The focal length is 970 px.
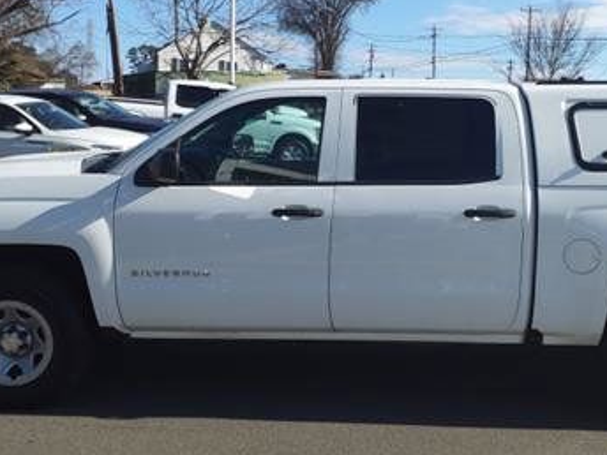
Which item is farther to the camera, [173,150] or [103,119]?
[103,119]

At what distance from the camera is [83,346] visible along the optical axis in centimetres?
550

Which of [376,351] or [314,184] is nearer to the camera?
[314,184]

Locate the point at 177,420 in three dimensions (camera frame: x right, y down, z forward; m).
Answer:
(-0.68, 1.05, 5.40)

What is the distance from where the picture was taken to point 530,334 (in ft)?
17.0

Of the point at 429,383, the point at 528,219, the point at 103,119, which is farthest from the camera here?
the point at 103,119

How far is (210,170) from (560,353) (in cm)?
280

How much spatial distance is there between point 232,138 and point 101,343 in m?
1.52

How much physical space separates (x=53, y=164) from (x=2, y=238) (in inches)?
26.9

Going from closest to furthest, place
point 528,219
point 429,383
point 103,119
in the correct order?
point 528,219
point 429,383
point 103,119

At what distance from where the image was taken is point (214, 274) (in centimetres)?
529

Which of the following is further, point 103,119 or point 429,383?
point 103,119

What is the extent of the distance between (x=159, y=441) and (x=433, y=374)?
190 centimetres

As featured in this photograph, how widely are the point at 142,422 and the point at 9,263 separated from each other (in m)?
1.17

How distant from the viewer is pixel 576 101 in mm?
5176

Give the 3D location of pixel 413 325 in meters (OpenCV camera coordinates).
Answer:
(0.59, 0.52, 5.19)

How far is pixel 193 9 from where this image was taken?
40136 mm

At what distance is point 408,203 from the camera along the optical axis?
5.12m

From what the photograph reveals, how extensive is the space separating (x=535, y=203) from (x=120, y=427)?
98.5 inches

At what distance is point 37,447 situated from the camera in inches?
198

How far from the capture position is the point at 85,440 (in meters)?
5.12

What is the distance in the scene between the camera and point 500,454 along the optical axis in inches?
189

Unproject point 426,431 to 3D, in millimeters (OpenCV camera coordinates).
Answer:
(651, 1080, 5149)
